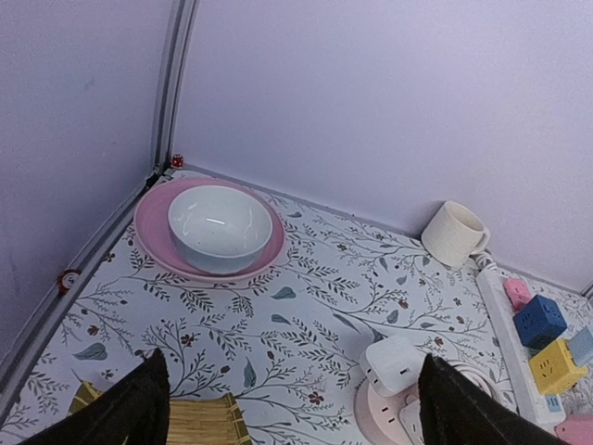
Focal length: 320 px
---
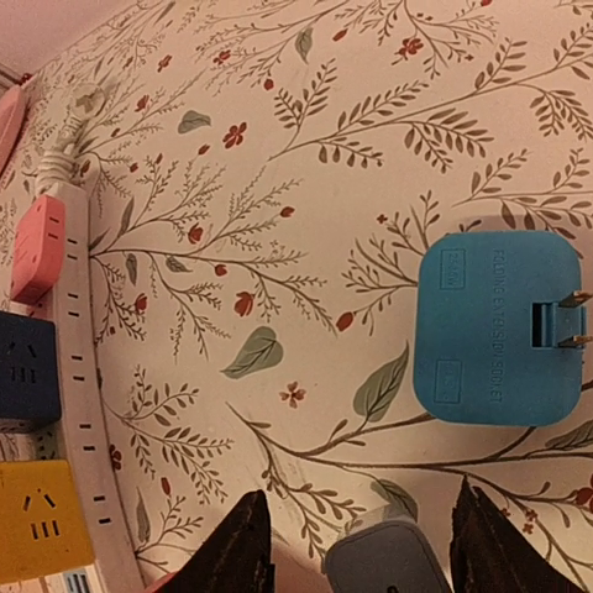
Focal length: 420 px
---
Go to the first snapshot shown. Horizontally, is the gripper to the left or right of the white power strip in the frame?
left

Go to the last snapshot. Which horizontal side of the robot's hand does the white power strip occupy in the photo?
left

